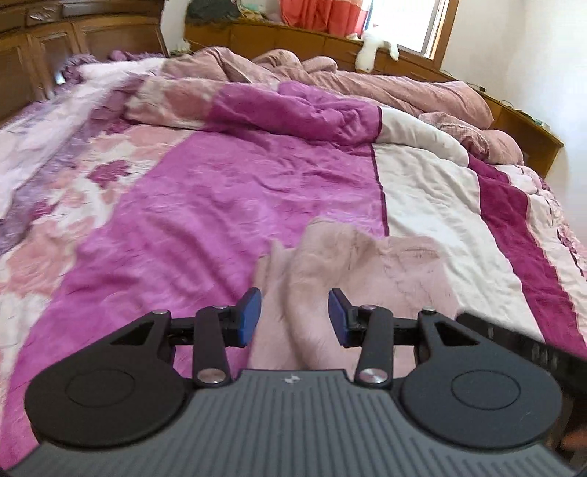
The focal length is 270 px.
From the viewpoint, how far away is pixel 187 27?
65.73 inches

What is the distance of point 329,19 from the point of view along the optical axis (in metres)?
1.772

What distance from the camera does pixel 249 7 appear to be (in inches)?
70.46

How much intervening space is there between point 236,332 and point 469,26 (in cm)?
314.0

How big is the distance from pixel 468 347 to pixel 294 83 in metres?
0.747

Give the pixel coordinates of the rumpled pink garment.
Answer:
(330,272)

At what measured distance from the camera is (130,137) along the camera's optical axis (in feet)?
1.617

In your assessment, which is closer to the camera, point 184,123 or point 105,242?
point 105,242

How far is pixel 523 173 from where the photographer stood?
71.9 cm

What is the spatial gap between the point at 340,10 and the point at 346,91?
62.31 inches

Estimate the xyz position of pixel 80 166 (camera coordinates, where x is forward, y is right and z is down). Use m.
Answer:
(0.392, -0.401, -0.123)

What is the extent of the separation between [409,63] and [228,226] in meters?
2.268

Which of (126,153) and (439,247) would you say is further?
(126,153)

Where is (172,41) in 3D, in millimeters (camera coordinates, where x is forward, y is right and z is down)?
(1586, -927, -1451)

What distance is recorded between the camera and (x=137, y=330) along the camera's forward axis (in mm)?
79

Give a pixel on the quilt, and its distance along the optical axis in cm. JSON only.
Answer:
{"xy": [206, 191], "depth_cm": 40.3}

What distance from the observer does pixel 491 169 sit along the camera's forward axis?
614 millimetres

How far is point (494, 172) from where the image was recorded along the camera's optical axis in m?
0.604

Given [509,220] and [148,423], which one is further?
[509,220]
